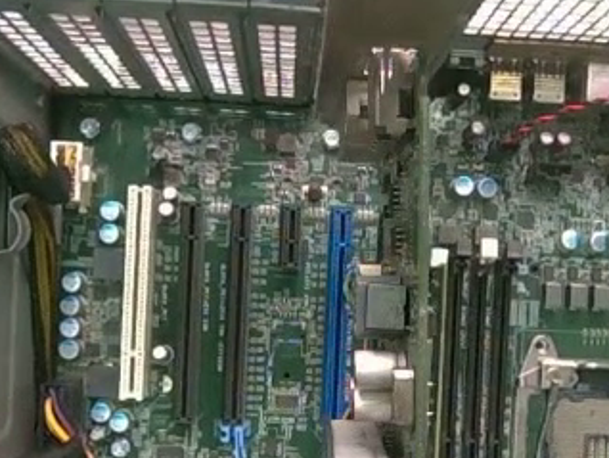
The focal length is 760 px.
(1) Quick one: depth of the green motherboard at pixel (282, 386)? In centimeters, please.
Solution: It's roughly 31.0 cm from the lens.
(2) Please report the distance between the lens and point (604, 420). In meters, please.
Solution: It's about 0.310 m away.
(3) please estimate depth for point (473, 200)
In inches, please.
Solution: I'd estimate 12.5 in.
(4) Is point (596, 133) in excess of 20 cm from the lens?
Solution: yes
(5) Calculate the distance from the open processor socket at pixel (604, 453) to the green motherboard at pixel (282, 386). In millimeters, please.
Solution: Roughly 140 mm.
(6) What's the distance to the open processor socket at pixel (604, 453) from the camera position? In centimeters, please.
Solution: Its depth is about 30.9 cm.
